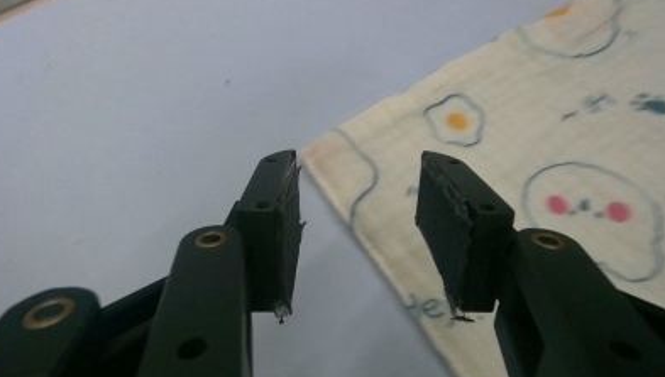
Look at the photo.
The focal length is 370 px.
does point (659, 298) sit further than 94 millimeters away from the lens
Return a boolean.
true
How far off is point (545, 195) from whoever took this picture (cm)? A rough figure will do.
16 centimeters
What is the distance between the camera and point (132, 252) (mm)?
149 millimeters
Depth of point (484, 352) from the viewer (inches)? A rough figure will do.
5 inches
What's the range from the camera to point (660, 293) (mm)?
136 millimeters
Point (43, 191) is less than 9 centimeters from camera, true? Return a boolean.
false
